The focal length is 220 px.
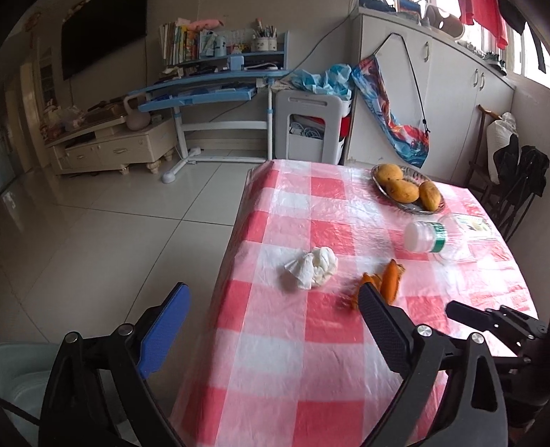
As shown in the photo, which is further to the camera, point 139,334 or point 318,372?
point 318,372

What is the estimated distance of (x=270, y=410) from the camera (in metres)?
0.120

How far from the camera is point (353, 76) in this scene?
32.29 inches

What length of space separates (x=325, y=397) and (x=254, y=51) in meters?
1.355

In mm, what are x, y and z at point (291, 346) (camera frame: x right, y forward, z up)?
(15, 165, -104)

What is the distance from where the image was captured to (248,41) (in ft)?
3.034

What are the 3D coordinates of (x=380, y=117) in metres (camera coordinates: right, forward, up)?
(0.534, 0.915, 0.534)

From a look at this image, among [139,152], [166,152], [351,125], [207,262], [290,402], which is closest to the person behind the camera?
[290,402]

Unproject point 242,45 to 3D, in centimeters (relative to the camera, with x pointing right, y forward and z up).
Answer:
(-18.7, 94.2, 102.9)

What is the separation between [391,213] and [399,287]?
135 mm

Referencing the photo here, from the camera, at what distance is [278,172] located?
0.365 meters

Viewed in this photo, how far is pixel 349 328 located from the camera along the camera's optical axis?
177 mm

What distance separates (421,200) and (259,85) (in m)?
0.774

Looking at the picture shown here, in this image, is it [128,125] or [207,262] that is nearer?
[207,262]

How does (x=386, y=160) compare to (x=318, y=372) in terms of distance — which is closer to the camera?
(x=318, y=372)

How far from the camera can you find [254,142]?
139.7 cm

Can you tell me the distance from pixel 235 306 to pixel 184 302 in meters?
0.098

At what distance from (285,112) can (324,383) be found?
3.740ft

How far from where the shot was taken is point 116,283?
2.148 ft

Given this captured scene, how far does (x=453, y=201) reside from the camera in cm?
33.5

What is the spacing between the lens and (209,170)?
1.256 m

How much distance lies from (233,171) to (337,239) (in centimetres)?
108.5

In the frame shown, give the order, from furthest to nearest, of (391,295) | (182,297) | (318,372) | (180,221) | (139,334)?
1. (180,221)
2. (391,295)
3. (318,372)
4. (182,297)
5. (139,334)
